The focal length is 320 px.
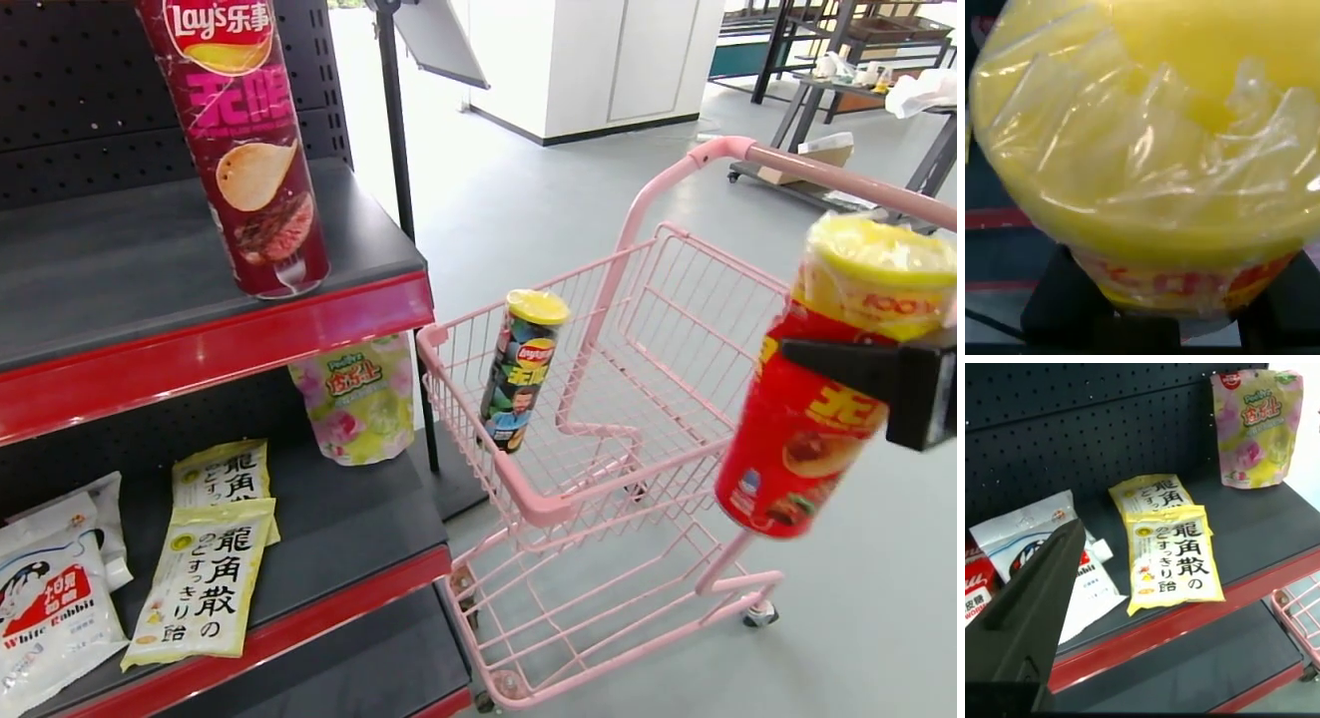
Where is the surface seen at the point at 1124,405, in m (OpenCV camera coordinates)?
(-0.028, -0.220, 0.537)

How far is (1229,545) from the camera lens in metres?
0.509

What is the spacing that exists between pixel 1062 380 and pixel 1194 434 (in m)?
0.251

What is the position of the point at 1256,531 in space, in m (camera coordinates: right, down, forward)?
(0.193, -0.015, 0.527)

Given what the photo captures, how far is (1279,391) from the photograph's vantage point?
534 millimetres

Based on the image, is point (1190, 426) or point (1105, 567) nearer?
point (1105, 567)

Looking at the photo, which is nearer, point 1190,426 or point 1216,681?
point 1190,426

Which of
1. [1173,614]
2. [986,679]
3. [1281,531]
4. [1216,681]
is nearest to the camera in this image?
[986,679]

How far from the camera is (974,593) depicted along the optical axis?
436 mm

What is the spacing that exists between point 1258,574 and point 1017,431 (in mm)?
419

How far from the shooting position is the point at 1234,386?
0.526 m

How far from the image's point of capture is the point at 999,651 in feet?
0.254

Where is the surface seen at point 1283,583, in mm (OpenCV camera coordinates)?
(228, 70, 499)

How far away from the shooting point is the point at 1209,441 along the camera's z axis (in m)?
0.635

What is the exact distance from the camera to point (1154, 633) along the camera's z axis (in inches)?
17.34

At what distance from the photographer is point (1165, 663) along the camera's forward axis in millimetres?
780

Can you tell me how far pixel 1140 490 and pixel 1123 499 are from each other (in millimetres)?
37

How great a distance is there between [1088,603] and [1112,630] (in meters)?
0.047

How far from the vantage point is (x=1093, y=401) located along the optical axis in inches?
20.43

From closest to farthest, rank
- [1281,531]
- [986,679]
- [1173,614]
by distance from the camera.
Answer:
1. [986,679]
2. [1173,614]
3. [1281,531]

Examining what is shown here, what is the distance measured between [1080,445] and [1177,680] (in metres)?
0.556

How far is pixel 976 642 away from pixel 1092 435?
1.689ft

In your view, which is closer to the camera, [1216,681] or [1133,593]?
[1133,593]
